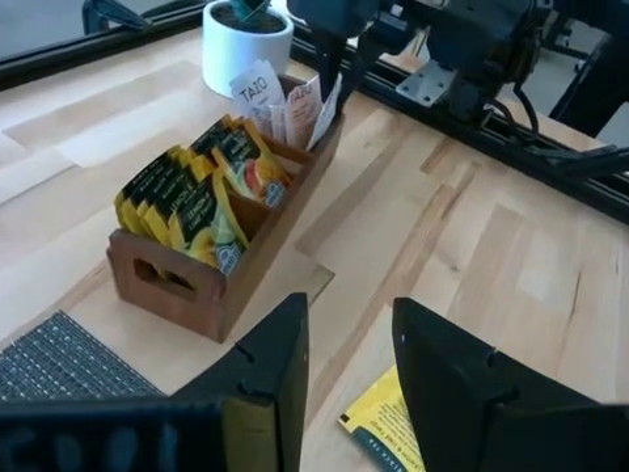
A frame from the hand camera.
**Question:** Given 80 cm, is pixel column 77, row 206 nearer the camera than that? (yes/no)
**Answer:** yes

**Question:** Depth reading at pixel column 345, row 363, in centimeters? Round it.
**Answer:** 28 cm

**Question:** Say whether pixel column 574, row 341 is located less than 69 cm from the camera that shot this. (yes/no)
**Answer:** yes

**Question:** camera to pixel column 304, row 154 longer than camera to pixel column 615, row 59? (yes/no)
**Answer:** no

**Question:** I need the actual distance from pixel column 304, row 154 to pixel column 345, row 363, not the on-screen one. Report lengths in centimeters. Round it.
**Answer:** 17 cm

